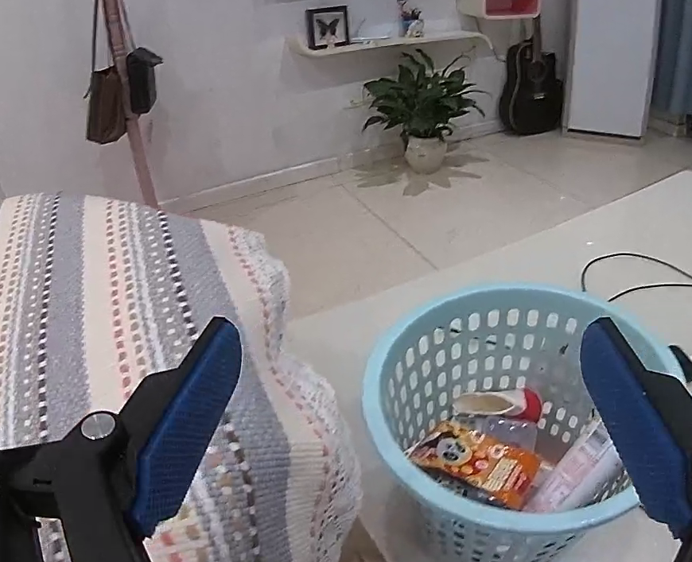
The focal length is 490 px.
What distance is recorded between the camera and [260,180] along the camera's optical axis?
210.8 centimetres

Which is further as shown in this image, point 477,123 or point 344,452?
point 477,123

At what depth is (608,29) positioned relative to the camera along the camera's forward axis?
6.537 ft

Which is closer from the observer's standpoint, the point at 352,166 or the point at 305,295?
the point at 305,295

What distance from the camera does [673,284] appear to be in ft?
2.633

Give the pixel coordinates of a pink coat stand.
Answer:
[118, 1]

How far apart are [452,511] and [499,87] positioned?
2.505 m

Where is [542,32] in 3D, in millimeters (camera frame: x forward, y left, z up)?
(2281, -1064, 1346)

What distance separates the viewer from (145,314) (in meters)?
0.349

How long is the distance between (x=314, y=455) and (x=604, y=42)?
255.8 centimetres

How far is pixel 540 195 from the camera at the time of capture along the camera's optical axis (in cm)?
192.3

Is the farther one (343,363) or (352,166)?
(352,166)

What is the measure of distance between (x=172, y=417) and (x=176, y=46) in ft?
6.335

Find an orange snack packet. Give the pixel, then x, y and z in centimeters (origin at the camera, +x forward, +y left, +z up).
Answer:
[480, 466], at (40.6, -11.3, -16.9)

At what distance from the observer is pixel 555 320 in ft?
1.532

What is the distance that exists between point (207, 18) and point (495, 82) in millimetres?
1516

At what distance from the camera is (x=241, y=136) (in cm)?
197.8

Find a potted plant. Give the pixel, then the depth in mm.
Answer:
[424,113], 1941 mm

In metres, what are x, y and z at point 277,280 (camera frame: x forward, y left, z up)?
(0.433, 0.061, 0.000)

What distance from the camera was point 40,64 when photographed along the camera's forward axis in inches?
57.76
